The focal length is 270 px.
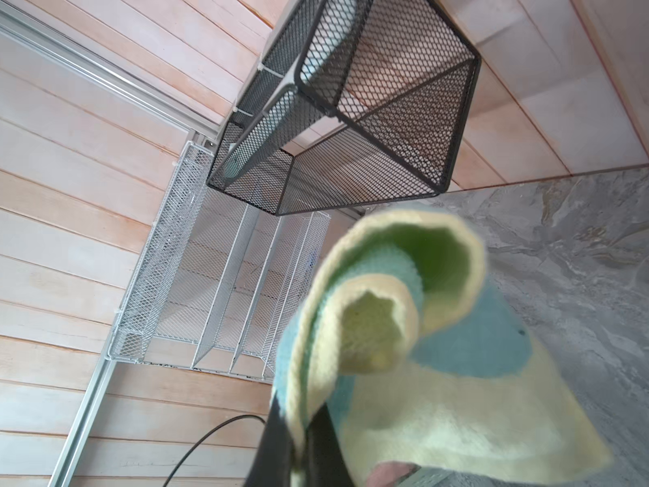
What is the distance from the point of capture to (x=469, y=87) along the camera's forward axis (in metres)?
0.214

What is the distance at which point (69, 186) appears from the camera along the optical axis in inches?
17.06

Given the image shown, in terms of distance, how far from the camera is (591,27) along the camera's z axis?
23.1cm

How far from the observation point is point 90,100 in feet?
1.447

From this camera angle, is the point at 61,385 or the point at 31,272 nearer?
the point at 31,272

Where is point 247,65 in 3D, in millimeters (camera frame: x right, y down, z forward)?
(-110, -236, 371)

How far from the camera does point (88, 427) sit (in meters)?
0.440

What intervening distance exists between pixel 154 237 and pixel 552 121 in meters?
0.555

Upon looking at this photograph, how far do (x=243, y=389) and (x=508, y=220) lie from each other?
59.9 cm

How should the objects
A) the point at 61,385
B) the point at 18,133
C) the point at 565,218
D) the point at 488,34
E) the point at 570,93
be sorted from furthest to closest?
the point at 61,385 → the point at 18,133 → the point at 565,218 → the point at 570,93 → the point at 488,34

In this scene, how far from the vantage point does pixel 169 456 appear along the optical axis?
539mm

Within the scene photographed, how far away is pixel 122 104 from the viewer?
0.467m

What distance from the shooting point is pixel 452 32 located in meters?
0.207

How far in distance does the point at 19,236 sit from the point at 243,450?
0.602m

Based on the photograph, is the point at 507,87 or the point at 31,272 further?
the point at 31,272

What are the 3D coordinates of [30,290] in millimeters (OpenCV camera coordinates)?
(-500, 75, 412)

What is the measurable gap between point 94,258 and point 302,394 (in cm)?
57.0
